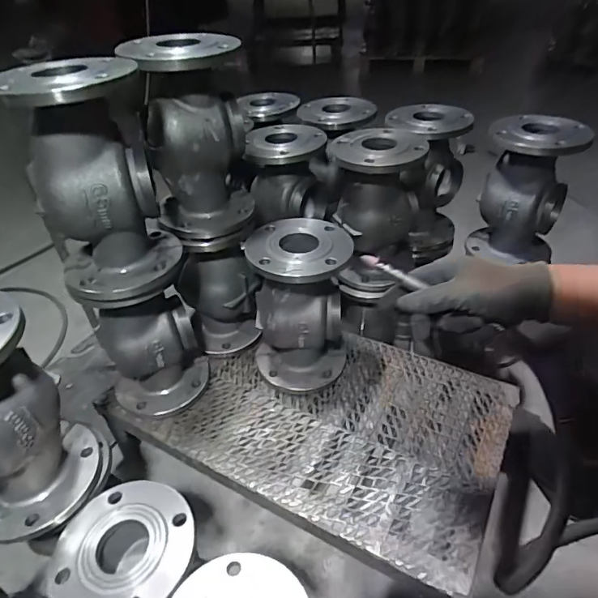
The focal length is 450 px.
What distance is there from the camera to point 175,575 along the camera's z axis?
55.6 centimetres

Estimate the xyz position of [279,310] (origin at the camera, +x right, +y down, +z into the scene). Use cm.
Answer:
(-3.3, 2.0, 77.6)

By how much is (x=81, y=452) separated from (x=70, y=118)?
0.456m

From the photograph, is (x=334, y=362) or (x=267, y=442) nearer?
(x=267, y=442)

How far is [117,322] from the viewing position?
72.4 cm

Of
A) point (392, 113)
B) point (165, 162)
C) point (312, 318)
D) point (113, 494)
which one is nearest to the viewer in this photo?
point (113, 494)

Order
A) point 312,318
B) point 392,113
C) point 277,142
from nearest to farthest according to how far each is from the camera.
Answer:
1. point 312,318
2. point 277,142
3. point 392,113

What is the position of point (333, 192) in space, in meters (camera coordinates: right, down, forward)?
(0.088, -0.271, 1.147)

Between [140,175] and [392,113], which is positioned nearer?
[140,175]

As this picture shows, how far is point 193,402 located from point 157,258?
29.7cm

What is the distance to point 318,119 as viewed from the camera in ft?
3.333

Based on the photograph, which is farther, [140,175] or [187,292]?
[187,292]

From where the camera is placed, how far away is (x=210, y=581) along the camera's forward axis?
53.5 cm

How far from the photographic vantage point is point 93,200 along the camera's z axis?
0.555 meters

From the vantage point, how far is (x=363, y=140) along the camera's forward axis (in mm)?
880

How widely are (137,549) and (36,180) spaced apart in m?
0.504

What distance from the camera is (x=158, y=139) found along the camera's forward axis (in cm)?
66.3

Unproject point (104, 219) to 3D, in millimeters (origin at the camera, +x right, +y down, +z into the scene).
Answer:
(-250, -102, 582)

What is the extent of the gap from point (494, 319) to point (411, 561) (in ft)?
1.182

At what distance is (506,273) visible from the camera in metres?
0.465

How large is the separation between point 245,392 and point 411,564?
40.3 centimetres

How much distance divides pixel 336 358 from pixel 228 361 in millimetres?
221

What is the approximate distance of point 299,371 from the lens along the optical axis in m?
0.875
